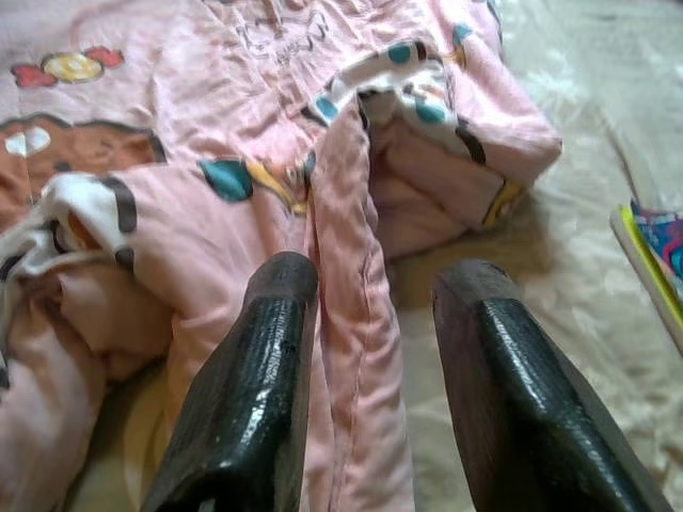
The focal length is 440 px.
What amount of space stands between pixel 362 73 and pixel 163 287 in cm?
39.9

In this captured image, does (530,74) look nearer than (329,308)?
No

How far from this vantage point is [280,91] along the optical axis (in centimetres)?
52.4

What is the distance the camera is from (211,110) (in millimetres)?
487

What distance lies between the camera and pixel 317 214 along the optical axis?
0.323m

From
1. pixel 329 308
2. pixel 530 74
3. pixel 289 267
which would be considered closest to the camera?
pixel 289 267

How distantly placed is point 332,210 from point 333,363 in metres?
0.108

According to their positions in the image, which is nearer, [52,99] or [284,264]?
[284,264]

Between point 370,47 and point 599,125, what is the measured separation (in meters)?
0.318

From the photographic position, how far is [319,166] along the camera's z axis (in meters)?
0.337

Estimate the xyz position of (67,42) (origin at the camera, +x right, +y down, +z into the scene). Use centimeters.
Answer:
(-35.6, -27.0, 54.5)

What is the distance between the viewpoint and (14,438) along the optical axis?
0.221m

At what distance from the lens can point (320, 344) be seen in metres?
0.286

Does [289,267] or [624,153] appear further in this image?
[624,153]

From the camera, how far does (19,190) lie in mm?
388

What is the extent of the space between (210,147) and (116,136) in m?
0.100

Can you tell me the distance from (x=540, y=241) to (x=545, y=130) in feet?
0.351

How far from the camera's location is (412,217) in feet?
1.231

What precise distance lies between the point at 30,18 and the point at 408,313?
0.601 metres

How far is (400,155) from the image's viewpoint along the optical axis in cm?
35.8

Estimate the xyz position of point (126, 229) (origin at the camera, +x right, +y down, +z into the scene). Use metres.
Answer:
(-0.133, -0.014, 0.259)

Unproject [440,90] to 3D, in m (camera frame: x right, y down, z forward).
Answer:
(0.112, -0.194, 0.510)

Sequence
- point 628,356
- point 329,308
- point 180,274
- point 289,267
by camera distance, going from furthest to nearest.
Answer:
1. point 628,356
2. point 329,308
3. point 180,274
4. point 289,267
